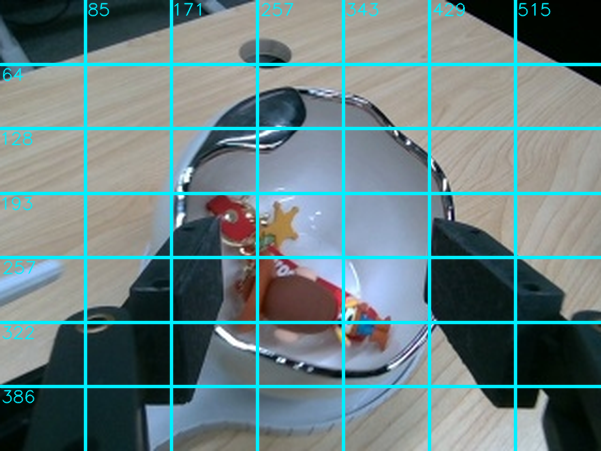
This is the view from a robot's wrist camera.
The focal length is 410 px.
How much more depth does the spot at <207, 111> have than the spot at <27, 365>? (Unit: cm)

about 12.4 centimeters

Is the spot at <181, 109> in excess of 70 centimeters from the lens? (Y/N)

N

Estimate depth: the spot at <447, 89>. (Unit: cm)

about 38.1 centimeters

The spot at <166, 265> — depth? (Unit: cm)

about 7.8 centimeters

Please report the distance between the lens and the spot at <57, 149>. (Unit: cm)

about 28.6 centimeters

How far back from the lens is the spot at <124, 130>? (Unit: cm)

about 30.4 centimeters

